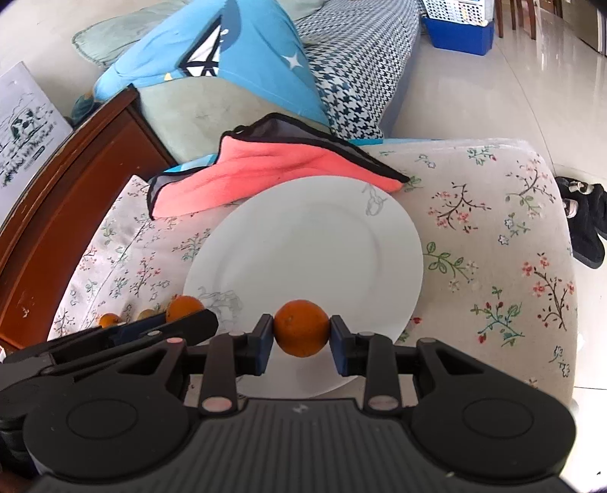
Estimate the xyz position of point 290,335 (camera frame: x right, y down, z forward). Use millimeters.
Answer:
(-4, 38, 130)

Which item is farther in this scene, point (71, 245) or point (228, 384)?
point (71, 245)

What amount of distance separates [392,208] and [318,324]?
12.8 centimetres

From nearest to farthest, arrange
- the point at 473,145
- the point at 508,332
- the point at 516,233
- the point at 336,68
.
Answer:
the point at 508,332
the point at 516,233
the point at 473,145
the point at 336,68

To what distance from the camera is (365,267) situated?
0.206m

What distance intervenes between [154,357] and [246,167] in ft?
0.876

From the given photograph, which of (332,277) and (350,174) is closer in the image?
(332,277)

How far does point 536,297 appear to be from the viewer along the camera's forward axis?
5.79 inches

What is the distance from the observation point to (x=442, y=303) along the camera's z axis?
176mm

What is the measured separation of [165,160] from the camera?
18.90 inches

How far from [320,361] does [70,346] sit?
16.3cm

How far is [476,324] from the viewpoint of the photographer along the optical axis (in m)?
0.159

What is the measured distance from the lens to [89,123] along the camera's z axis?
310mm

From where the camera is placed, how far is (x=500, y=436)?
0.123ft

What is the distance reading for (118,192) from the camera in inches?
15.78

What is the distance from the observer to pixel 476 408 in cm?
4.8

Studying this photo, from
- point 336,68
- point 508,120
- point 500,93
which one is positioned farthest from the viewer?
point 500,93

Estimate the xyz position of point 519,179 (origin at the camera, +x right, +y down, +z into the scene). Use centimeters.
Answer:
(20.7, -7.1, 19.9)

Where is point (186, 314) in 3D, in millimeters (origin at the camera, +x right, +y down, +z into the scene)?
(-65, 35, 152)

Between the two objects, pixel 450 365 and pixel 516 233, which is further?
pixel 516 233

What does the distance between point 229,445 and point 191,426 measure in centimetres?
1.1

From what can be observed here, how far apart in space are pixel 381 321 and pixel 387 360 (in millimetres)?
97

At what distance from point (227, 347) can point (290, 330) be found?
49mm
